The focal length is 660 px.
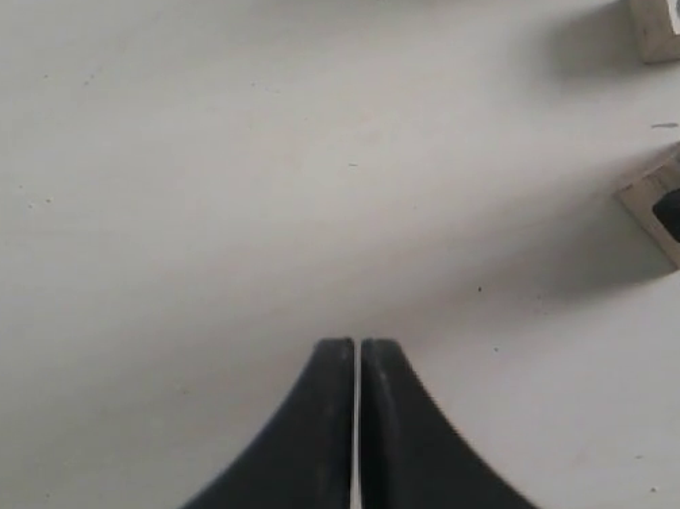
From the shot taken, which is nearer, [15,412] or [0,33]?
[15,412]

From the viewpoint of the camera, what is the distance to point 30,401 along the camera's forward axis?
1.133 ft

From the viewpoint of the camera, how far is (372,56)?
0.354 m

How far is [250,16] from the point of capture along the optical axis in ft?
1.181

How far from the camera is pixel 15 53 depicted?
366 mm

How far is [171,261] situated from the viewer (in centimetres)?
34.8

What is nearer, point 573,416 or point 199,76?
point 573,416

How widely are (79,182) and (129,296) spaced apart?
6.7cm

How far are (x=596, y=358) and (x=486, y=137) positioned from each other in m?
0.124

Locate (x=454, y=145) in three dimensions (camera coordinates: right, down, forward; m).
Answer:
(0.060, -0.058, 0.346)

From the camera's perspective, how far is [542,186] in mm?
341

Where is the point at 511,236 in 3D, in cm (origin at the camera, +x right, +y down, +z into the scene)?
(8.8, -0.9, 33.9)

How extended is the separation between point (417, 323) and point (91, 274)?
0.556 feet

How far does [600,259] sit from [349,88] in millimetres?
157

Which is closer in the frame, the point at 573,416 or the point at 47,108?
the point at 573,416

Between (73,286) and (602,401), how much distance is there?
0.889 feet

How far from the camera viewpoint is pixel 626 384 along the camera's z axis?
0.329 m

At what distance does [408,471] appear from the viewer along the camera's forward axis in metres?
0.077

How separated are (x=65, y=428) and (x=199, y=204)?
12.9 centimetres

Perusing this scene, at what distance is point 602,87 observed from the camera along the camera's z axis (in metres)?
0.345

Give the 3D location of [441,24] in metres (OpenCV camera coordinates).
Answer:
(0.055, -0.125, 0.353)
